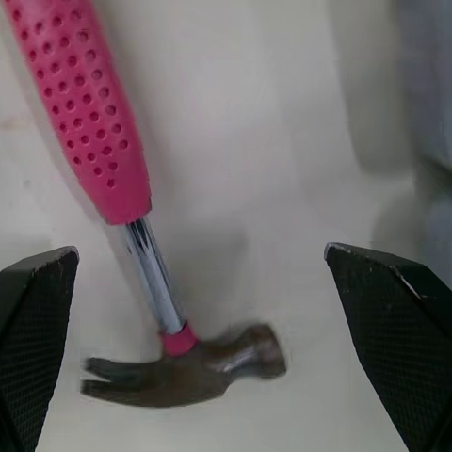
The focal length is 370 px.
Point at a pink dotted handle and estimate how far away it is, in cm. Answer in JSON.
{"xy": [58, 33], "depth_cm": 8.8}
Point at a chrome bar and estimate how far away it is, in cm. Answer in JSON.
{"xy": [142, 245], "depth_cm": 11.1}
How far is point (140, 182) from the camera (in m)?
0.103
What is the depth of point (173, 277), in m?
0.122
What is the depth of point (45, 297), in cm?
7.8
